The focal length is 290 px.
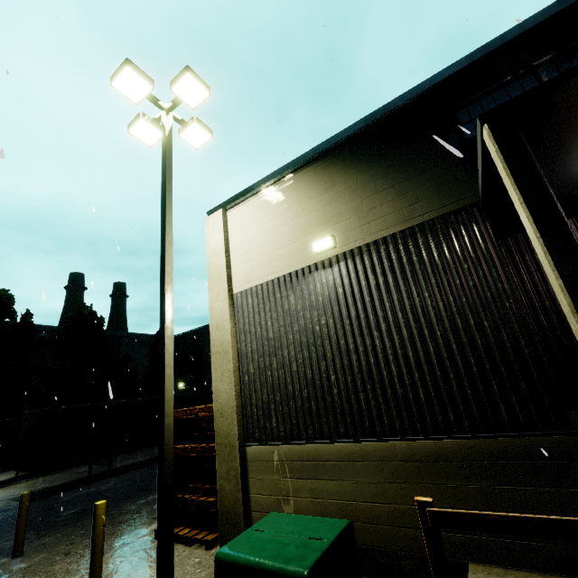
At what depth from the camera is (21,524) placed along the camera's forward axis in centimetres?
718

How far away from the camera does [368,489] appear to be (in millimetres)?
4762

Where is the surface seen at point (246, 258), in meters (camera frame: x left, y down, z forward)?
(1.10, -0.78, 7.41)

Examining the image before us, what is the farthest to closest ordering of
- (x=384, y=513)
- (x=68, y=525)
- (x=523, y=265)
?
(x=68, y=525) > (x=523, y=265) > (x=384, y=513)

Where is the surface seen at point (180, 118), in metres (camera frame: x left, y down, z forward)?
(2.84, -4.44, 7.54)

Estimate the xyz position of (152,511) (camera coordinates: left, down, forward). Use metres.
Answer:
(4.16, 6.77, 8.79)

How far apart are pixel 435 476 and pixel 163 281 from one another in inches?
223

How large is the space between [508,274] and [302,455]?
4.70 meters

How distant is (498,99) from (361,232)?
317 cm

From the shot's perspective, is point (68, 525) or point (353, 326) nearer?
point (353, 326)

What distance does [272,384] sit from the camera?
6.20 metres

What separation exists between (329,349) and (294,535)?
2.84 metres

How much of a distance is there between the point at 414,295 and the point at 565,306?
249cm

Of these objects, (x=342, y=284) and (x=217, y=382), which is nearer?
(x=342, y=284)

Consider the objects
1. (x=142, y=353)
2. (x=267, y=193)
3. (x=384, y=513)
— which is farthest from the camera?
(x=142, y=353)

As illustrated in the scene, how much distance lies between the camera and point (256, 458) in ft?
19.8

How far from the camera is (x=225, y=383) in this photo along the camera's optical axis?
21.9 ft

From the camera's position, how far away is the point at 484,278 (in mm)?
4480

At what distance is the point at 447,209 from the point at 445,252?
2.51 ft

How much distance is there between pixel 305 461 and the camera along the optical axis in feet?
17.9

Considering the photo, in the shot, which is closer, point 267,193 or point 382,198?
point 382,198

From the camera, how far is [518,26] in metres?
4.82

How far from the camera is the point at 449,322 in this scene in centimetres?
462
